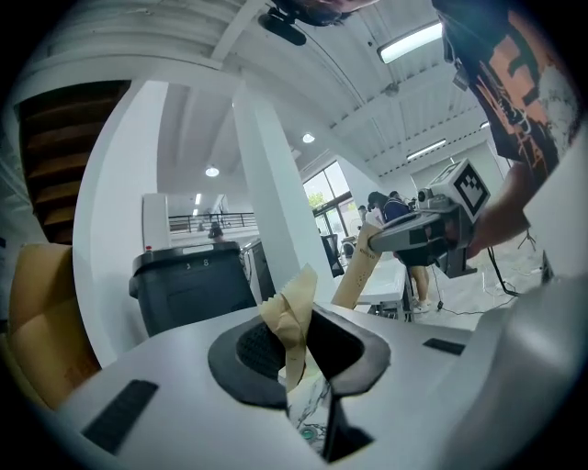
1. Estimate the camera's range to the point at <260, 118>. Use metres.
0.714 metres.
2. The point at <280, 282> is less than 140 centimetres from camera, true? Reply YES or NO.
YES.
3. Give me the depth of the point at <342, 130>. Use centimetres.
218.5 centimetres.
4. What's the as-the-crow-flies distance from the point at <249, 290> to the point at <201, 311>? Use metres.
0.273 metres.
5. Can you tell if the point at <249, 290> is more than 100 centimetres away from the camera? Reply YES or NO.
NO.
